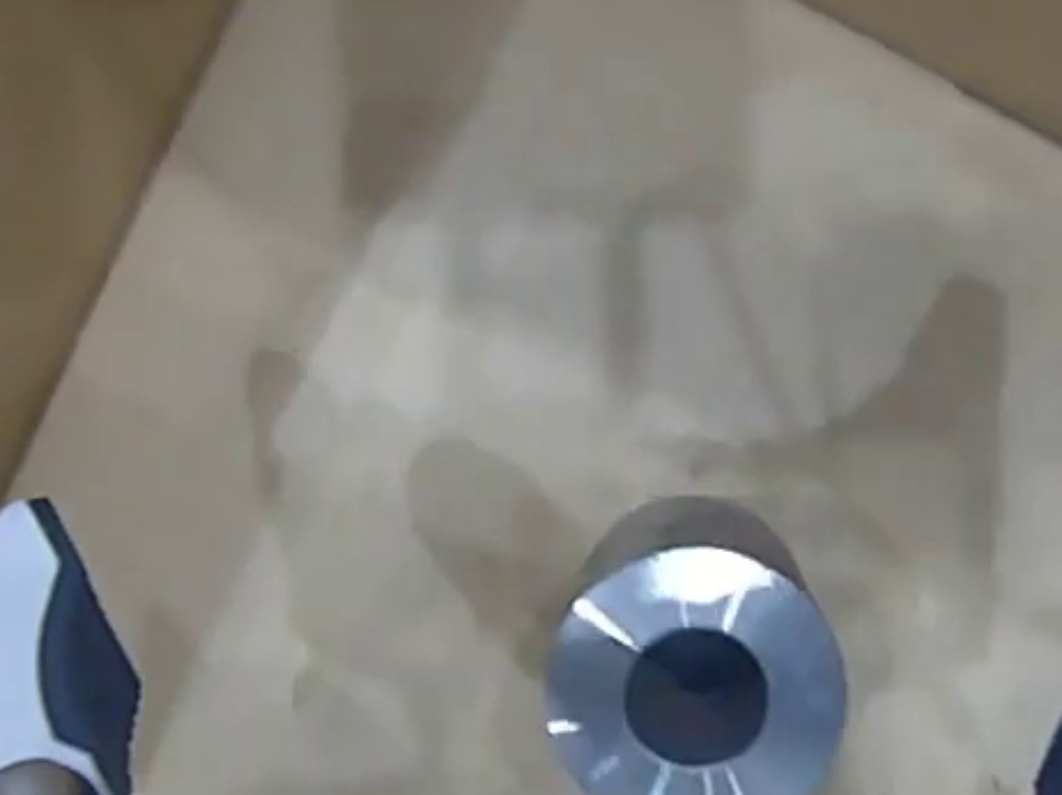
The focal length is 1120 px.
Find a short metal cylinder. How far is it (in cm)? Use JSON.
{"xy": [690, 678], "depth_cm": 14.9}
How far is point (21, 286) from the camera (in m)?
0.171
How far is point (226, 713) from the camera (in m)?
0.198
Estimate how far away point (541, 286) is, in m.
0.189
